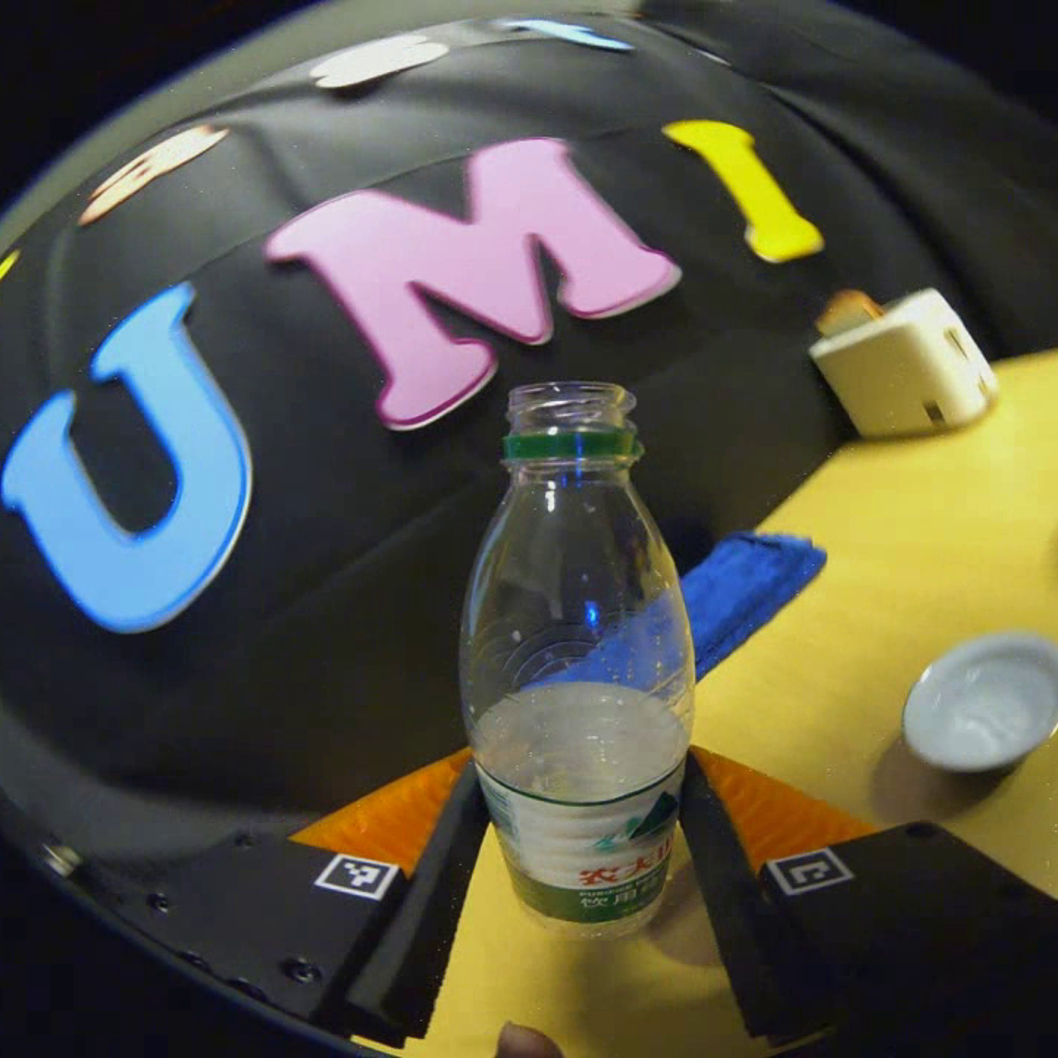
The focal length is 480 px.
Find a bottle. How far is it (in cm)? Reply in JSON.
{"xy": [576, 629], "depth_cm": 9.5}
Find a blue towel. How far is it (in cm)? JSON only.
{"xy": [760, 567], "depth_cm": 43.1}
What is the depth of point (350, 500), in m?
0.390
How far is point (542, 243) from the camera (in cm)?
39.4
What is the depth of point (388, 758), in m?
0.457
